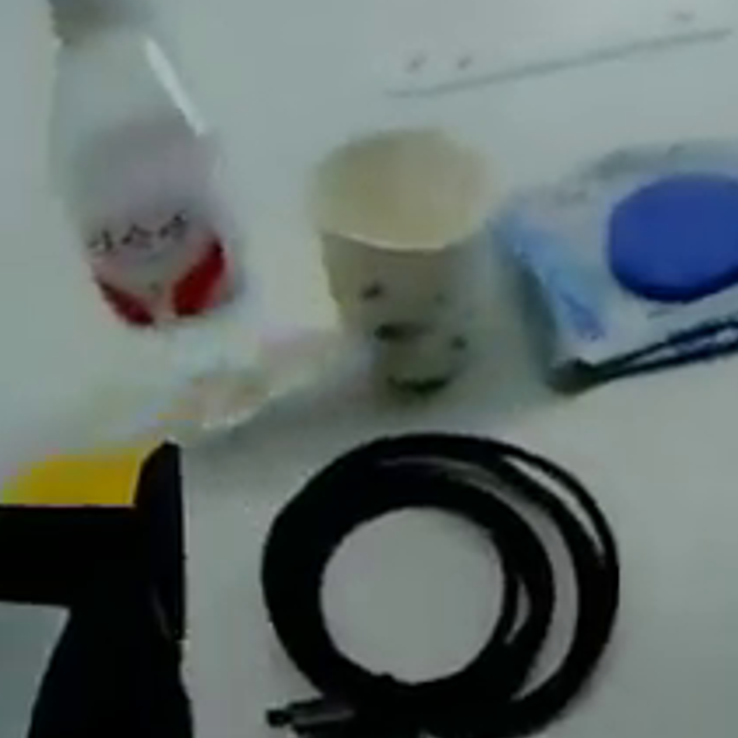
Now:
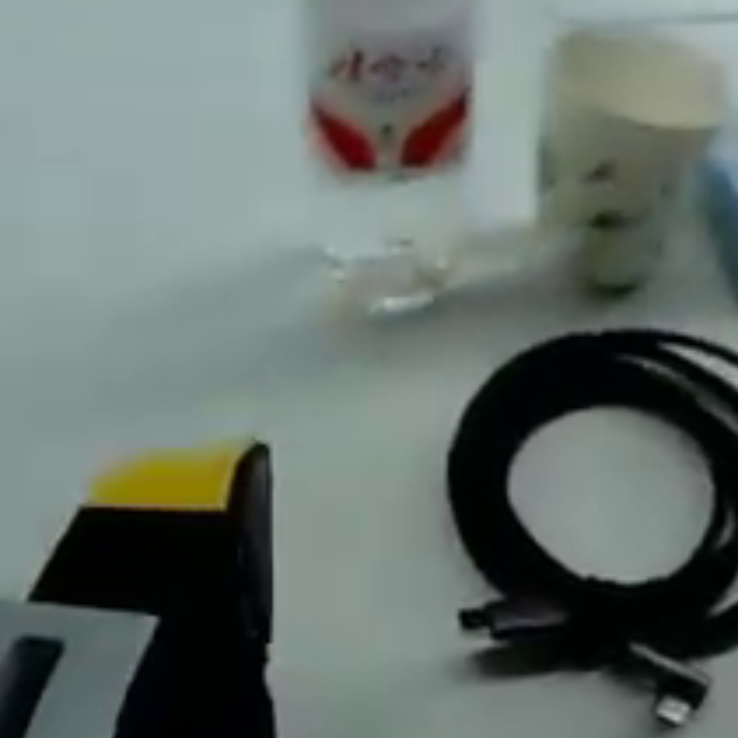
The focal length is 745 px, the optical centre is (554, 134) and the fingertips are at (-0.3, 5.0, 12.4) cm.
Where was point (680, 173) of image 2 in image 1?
[459, 275]
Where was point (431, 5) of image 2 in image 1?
[166, 169]
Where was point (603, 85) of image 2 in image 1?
[359, 207]
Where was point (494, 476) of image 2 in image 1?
[309, 580]
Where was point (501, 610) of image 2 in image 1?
[303, 708]
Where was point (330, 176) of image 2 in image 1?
[124, 329]
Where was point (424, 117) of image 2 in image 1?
[184, 272]
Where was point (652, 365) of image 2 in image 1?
[450, 465]
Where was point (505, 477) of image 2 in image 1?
[319, 580]
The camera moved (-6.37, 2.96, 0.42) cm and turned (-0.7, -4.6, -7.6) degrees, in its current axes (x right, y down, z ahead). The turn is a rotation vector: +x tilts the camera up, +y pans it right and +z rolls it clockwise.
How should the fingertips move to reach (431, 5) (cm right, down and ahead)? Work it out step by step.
Same point in image 1: (166, 169)
Lens distortion: too large to triangulate
Depth ≈ 19.3 cm
Right of the camera = (x − centre x) × depth / focal length = (431 − 554) × 19.3 / 745 = -3.2 cm
Down from the camera = (y − centre y) × depth / focal length = (5 − 134) × 19.3 / 745 = -3.3 cm
Offset = (right, down, depth) − fingertips = (-3.2, -3.3, 19.3) − (-0.3, 5.0, 12.4) = (-2.9, -8.3, 6.9) cm
Between the fingers? no
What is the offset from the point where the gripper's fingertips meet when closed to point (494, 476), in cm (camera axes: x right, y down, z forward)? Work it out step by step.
Same point in image 1: (309, 580)
Lens distortion: too large to triangulate
Depth ≈ 19.4 cm
Right of the camera ≈ -1.7 cm
Down from the camera ≈ 9.7 cm
Offset = (right, down, depth) − fingertips = (-1.7, 9.7, 19.4) − (-0.3, 5.0, 12.4) = (-1.4, 4.7, 7.0) cm
Between the fingers? no
